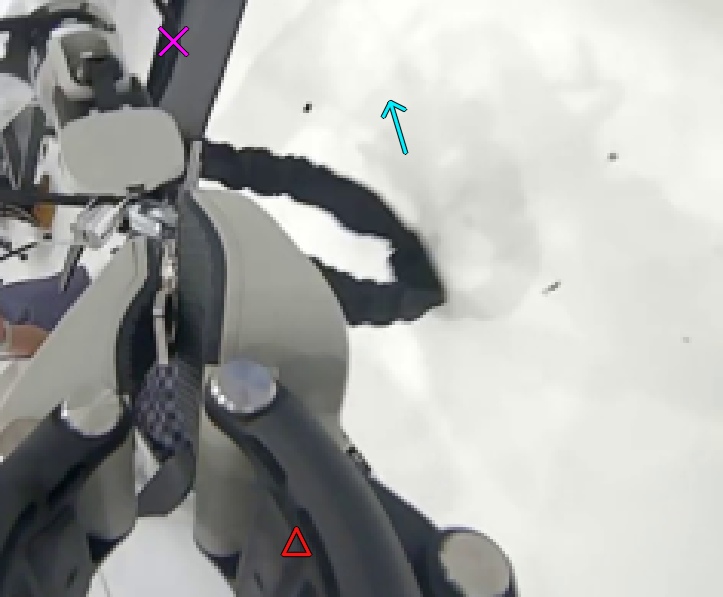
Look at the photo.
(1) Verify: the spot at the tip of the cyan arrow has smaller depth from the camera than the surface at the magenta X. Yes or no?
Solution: yes
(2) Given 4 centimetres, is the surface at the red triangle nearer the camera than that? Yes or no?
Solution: no
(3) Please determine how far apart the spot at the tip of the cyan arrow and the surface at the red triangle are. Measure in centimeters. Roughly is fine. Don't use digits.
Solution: fifty centimetres
